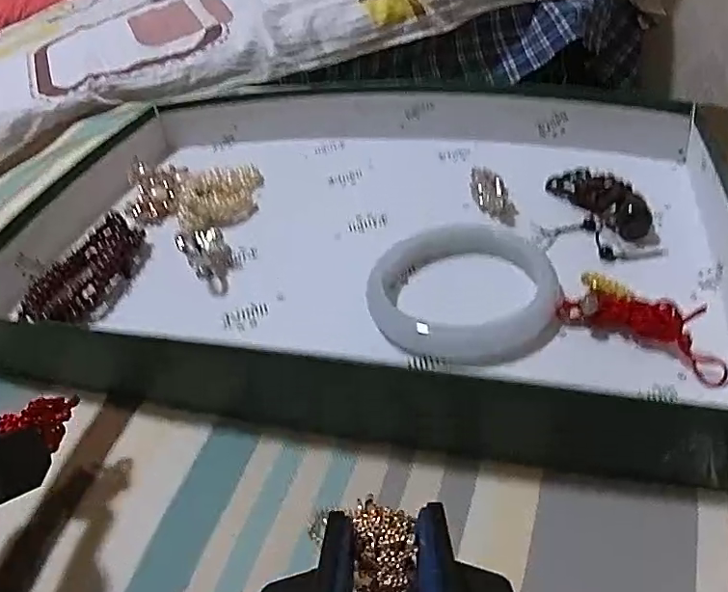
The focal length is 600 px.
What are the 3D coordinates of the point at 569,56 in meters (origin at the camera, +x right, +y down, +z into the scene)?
(0.286, -0.352, 0.765)

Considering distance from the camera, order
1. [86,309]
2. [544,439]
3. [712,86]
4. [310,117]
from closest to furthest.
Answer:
[544,439] → [86,309] → [310,117] → [712,86]

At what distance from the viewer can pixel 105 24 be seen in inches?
28.05

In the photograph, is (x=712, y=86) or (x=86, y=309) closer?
(x=86, y=309)

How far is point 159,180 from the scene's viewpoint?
1.030ft

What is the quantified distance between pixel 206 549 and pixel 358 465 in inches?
1.99

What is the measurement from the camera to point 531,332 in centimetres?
19.0

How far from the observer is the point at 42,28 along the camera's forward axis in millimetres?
917

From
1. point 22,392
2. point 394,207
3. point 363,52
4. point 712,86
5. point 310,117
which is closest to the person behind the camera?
point 22,392

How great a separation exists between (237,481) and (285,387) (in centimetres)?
3.4

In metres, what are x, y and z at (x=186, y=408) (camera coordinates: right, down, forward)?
(-0.061, 0.037, 0.194)

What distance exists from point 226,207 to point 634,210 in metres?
0.189

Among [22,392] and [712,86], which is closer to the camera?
[22,392]

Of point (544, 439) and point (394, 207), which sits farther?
point (394, 207)

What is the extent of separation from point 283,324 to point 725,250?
0.176m

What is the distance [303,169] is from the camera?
322 mm

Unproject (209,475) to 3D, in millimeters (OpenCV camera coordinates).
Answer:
(-48, 54, 171)

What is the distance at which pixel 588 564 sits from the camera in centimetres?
13.2

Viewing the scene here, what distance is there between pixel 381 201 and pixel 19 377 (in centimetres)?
18.4

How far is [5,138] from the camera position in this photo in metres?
0.559

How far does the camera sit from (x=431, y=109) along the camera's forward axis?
0.318 metres

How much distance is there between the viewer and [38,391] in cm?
21.4

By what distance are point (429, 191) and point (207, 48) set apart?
1.632 ft
